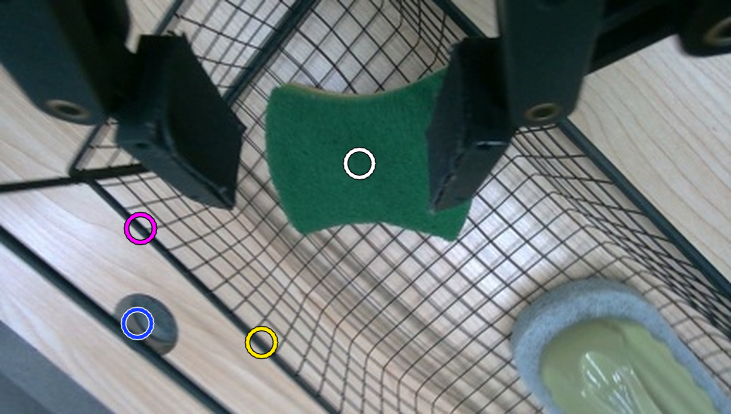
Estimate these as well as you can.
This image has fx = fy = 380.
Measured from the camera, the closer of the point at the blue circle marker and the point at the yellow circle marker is the point at the yellow circle marker.
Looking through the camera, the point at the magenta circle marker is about 15.6 centimetres away.
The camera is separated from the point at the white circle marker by 16.8 centimetres.
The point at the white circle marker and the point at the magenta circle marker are 9.7 centimetres apart.
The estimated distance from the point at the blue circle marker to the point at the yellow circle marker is 17.6 centimetres.
